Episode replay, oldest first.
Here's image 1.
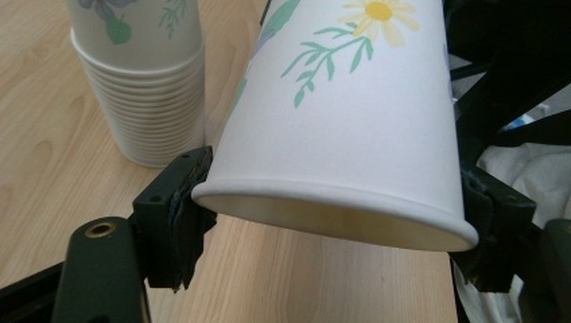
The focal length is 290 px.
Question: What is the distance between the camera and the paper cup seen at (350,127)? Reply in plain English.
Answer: About 0.058 m from the camera.

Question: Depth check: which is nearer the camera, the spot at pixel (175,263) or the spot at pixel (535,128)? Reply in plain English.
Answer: The spot at pixel (175,263), it seems.

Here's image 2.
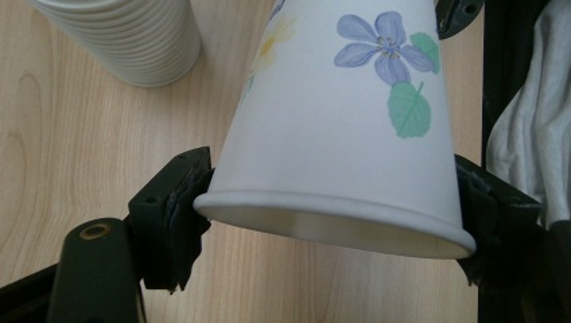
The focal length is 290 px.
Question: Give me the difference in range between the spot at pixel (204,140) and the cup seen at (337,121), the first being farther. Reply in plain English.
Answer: 0.160 m more distance.

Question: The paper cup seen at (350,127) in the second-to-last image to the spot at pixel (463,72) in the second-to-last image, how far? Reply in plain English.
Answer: I get 1.552 m.

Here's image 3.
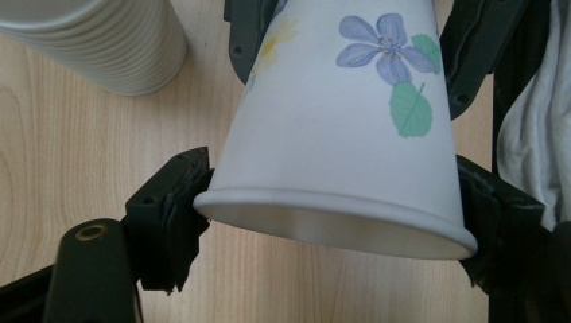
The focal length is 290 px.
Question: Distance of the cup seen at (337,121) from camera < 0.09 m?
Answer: yes

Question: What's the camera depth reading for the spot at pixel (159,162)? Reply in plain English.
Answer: I'd say 0.199 m.

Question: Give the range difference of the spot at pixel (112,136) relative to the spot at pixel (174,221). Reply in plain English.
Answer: Around 0.125 m deeper.

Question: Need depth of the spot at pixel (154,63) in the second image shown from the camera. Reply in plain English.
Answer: 0.181 m from the camera.

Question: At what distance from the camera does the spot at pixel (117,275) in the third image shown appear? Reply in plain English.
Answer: The camera is 0.055 m from the spot at pixel (117,275) in the third image shown.

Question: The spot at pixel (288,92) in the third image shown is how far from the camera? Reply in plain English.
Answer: Roughly 0.062 m.

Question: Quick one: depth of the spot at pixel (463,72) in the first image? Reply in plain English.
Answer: Depth: 1.325 m.

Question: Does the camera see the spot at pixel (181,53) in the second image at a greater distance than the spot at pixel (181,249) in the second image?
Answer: yes

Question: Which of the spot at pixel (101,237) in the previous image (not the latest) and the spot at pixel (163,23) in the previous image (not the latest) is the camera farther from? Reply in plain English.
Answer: I think the spot at pixel (163,23) in the previous image (not the latest).

